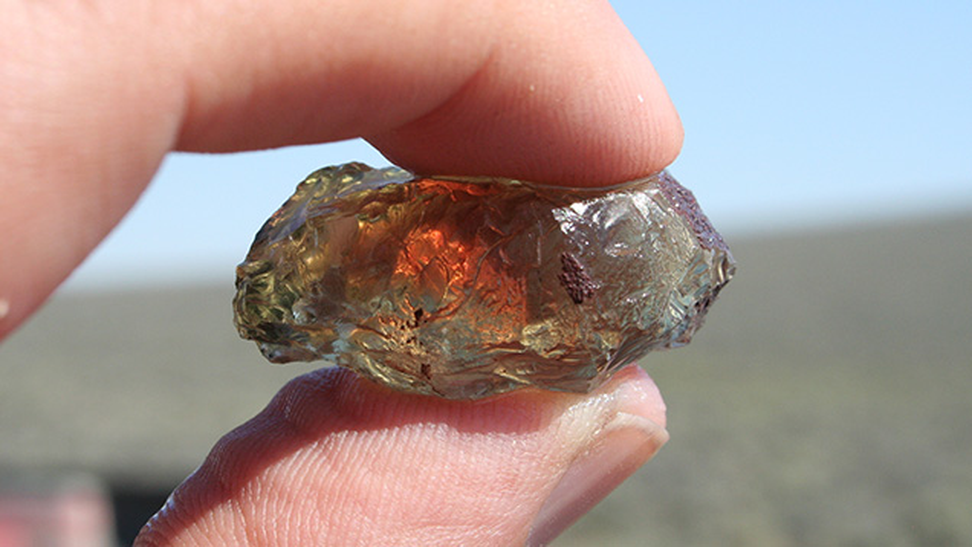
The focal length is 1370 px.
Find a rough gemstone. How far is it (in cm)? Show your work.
Position in the image: (477, 278)
Edges: (239, 283), (734, 269)
Span in the image = sqrt((734 - 239)^2 + (283 - 269)^2) = 495 px
Physical span ≈ 4.1 cm
Distance from the camera = focal length * physical span / span in the image = 1370 * 4.1 / 495 = 11.3 cm
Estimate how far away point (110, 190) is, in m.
0.087
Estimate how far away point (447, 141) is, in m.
0.107
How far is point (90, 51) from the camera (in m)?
0.084
